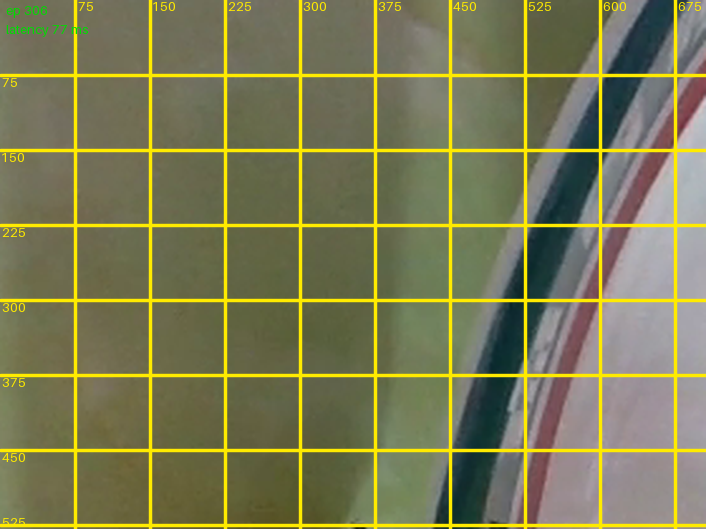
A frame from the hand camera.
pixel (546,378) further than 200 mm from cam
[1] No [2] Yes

[1]

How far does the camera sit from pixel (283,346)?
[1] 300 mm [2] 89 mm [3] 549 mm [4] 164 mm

[2]

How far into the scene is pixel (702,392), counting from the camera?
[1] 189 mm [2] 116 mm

[2]

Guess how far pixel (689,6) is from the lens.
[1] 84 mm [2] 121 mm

[1]

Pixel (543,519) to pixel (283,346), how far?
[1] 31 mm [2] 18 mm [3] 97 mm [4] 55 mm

[1]

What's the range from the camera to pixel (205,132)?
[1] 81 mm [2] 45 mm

[1]

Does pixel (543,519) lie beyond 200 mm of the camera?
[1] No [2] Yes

[1]

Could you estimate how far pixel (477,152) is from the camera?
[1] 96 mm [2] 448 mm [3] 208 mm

[1]

